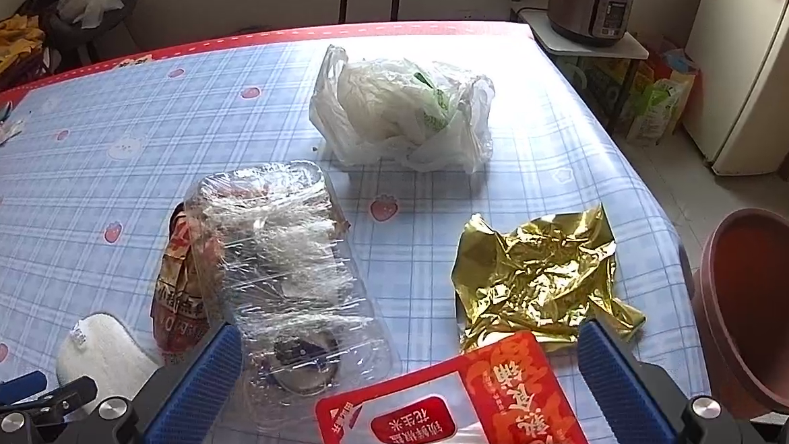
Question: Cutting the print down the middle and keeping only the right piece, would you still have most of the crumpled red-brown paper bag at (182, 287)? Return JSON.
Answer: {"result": "no"}

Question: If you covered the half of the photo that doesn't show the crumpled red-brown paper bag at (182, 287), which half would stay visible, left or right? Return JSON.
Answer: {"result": "left"}

